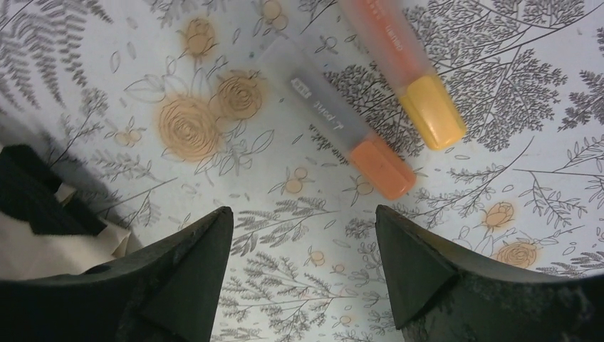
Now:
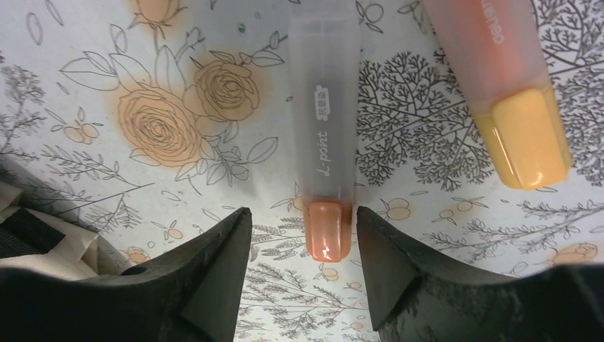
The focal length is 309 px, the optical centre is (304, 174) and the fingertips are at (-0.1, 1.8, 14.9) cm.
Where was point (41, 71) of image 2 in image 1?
[110, 91]
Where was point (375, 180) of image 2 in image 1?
[344, 160]
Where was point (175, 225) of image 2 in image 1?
[188, 219]
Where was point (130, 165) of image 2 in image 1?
[160, 163]
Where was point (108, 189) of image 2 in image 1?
[138, 188]
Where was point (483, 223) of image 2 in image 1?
[428, 191]
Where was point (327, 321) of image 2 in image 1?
[319, 317]
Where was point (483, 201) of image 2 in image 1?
[422, 171]
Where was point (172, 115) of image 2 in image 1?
[199, 118]
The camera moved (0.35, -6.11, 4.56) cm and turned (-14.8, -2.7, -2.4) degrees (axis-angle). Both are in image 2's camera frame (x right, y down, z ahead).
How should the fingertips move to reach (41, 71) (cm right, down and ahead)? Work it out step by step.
Match in image 1: (110, 91)
Lens distortion: small
Without the rotation = (110, 91) rotated by (14.8, 2.7, 2.4) degrees = (115, -8)
Disparity in y = -8 - 71 = -79 px
Pixels from centre = -8 - 174 = -182 px
Depth = (focal length * move down - pixels from centre * move ahead) / disparity = (309 * (-6.11) - (-182) * 4.56) / (-79) = (-1887.99 - (-829.92)) / (-79) = -1058.07 / (-79) = 13.4 cm
Right of the camera ≈ -11.6 cm
Down from the camera ≈ -4.5 cm
Offset = (right, down, depth) - fingertips = (-11.6, -4.5, 13.4) - (-0.1, 1.8, 14.9) = (-11.5, -6.3, -1.5) cm
Would the fingertips close on that exact spot? no
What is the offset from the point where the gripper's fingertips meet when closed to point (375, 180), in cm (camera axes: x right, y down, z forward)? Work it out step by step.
Match in image 1: (344, 160)
Lens distortion: small
Without the rotation = (344, 160) rotated by (14.8, 2.7, 2.4) degrees = (364, 79)
Disparity in y = 79 - 180 = -101 px
Pixels from centre = 79 - 174 = -95 px
Depth = (focal length * move down - pixels from centre * move ahead) / disparity = (309 * (-6.11) - (-95) * 4.56) / (-101) = (-1887.99 - (-433.2)) / (-101) = -1454.79 / (-101) = 14.4 cm
Right of the camera = (x - centre x) * depth / focal length = (375 - 304) * 14.4 / 309 = 3.3 cm
Down from the camera = (y - centre y) * depth / focal length = (180 - 174) * 14.4 / 309 = 0.3 cm
Offset = (right, down, depth) - fingertips = (3.3, 0.3, 14.4) - (-0.1, 1.8, 14.9) = (3.4, -1.5, -0.5) cm
Would the fingertips close on that exact spot? maybe
